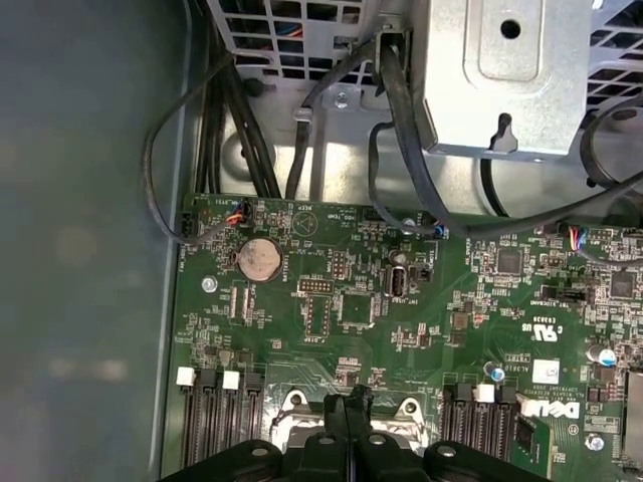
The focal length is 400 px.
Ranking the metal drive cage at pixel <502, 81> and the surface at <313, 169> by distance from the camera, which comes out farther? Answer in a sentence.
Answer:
Of the metal drive cage at pixel <502, 81> and the surface at <313, 169>, the one with the larger depth is the surface at <313, 169>.
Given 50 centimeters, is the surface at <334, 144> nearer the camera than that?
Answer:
Yes.
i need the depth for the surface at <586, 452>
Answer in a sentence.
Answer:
The z-distance from the camera to the surface at <586, 452> is 19.6 centimeters.
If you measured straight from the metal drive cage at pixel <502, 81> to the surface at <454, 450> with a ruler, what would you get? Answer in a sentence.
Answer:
The metal drive cage at pixel <502, 81> and the surface at <454, 450> are 10.5 centimeters apart.
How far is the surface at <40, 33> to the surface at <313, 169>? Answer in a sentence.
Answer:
The real-world distance between the surface at <40, 33> and the surface at <313, 169> is approximately 13.4 centimeters.
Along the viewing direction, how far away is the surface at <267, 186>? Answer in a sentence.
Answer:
From the viewpoint of this photo, the surface at <267, 186> is 20.8 centimeters away.
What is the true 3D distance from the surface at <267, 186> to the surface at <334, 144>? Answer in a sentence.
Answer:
The direct distance between the surface at <267, 186> and the surface at <334, 144> works out to 4.2 centimeters.
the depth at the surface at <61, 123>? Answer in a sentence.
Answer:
The camera sees the surface at <61, 123> at a depth of 10.4 centimeters.
